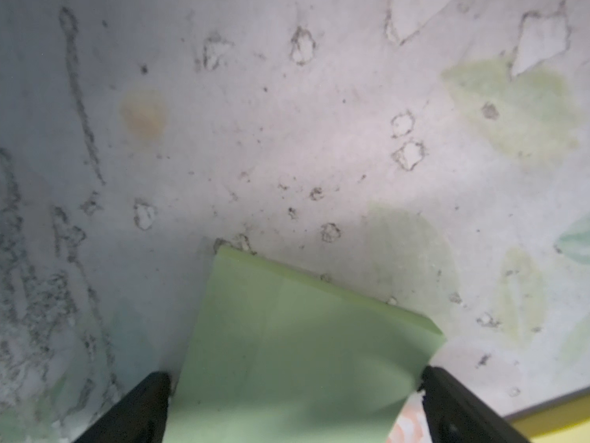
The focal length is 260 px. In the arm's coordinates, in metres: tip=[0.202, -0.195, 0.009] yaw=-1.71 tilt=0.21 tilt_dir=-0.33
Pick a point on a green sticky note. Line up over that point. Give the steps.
Green sticky note: pixel (307, 360)
Where the gripper would land: (295, 373)
Gap right in the image ≈ 0.003 m
Gap up in the image ≈ 0.012 m
Image right, in the arm's axes = (cos(yaw), sin(yaw)) = (cos(-1.71), sin(-1.71)) = (-0.139, -0.990)
Image up, in the arm's axes = (-sin(yaw), cos(yaw)) = (0.990, -0.139)
Move = gap right × image right + gap up × image up = 0.003 × (-0.139, -0.990) + 0.012 × (0.990, -0.139) = (0.011, -0.005) m
New position = tip + move = (0.202, -0.195) + (0.011, -0.005) = (0.213, -0.200) m
Length of the move = √(0.011² + (-0.005)²) = 0.012 m
Lined up already (within 0.02 m)? 0.012 < 0.02, so yes
